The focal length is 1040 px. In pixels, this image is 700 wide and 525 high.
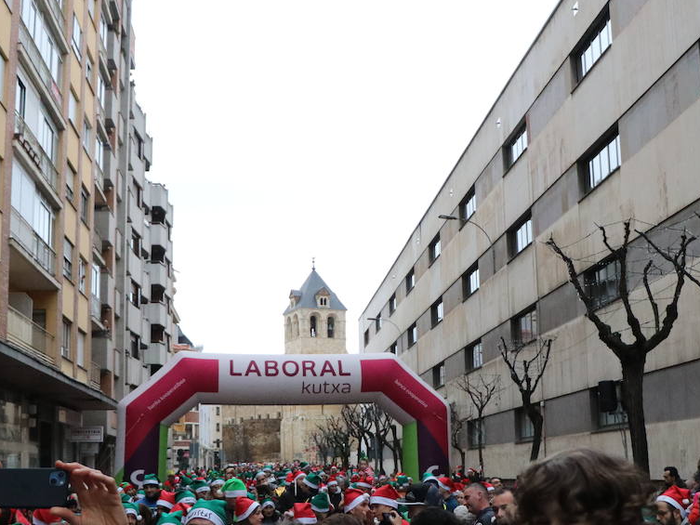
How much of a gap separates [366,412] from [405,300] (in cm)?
763

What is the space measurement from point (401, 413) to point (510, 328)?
1473 cm

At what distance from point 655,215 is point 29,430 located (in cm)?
2126

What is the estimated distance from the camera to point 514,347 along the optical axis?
37.5m

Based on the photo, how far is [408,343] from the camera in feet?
213

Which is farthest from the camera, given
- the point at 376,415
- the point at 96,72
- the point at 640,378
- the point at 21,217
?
the point at 376,415

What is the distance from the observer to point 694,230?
23081 mm

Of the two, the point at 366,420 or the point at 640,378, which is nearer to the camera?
the point at 640,378

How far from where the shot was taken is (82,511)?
3.26 metres

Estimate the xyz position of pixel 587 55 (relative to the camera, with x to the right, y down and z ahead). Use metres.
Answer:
(7.09, -6.16, 31.09)

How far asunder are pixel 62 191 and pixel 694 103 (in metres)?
21.3

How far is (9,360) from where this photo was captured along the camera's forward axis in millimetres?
26141

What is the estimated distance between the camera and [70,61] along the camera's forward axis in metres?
37.6

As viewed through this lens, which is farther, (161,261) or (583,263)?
(161,261)

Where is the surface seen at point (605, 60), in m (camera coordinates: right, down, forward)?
(7.06, -5.56, 28.78)

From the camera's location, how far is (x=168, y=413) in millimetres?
22846

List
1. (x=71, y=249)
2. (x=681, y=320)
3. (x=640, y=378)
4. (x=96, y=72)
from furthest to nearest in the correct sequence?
(x=96, y=72)
(x=71, y=249)
(x=681, y=320)
(x=640, y=378)

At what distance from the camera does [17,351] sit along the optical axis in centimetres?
2545

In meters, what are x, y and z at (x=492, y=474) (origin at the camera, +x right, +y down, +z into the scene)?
(5.87, 8.75, 42.41)

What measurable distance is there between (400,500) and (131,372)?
3883 centimetres

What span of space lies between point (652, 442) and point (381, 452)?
3985 cm

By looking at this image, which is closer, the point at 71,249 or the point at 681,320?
the point at 681,320

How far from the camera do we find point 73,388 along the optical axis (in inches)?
1335
